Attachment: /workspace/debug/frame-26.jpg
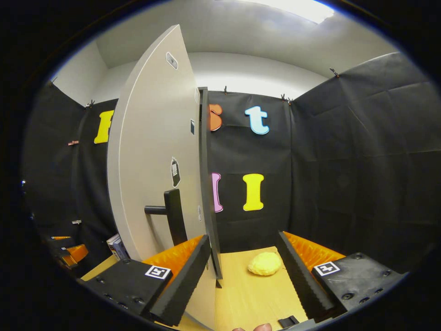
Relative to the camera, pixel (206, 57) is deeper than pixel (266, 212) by 0.159 m.
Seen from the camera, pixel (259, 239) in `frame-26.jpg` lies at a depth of 0.965 m.
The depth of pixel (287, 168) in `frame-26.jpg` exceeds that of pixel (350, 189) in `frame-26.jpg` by 0.514 m.
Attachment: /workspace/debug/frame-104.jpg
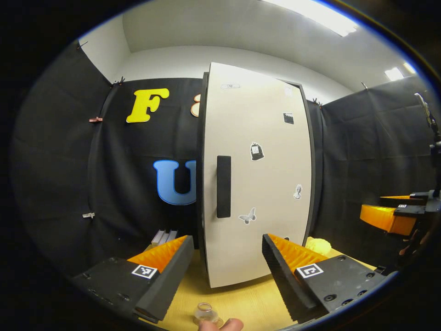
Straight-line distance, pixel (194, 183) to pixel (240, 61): 1.233 m.
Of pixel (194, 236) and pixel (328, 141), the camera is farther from pixel (328, 141).
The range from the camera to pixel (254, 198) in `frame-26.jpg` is 0.975 m.
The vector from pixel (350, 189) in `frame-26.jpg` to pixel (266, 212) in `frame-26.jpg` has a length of 0.618 m.
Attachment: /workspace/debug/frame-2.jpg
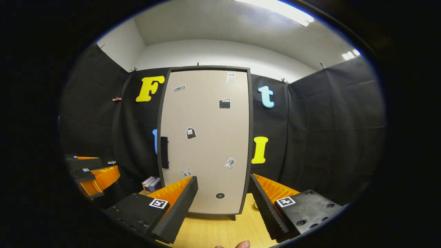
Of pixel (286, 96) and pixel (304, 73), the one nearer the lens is pixel (286, 96).
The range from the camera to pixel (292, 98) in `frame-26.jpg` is 1.145 m.
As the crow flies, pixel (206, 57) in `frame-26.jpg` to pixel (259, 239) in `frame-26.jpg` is 1.952 m.
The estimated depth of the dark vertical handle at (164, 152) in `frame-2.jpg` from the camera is 0.357 m.
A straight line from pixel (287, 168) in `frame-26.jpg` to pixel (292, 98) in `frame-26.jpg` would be 0.794 m long.
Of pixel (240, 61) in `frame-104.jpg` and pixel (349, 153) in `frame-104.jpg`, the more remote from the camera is pixel (240, 61) in `frame-104.jpg`.
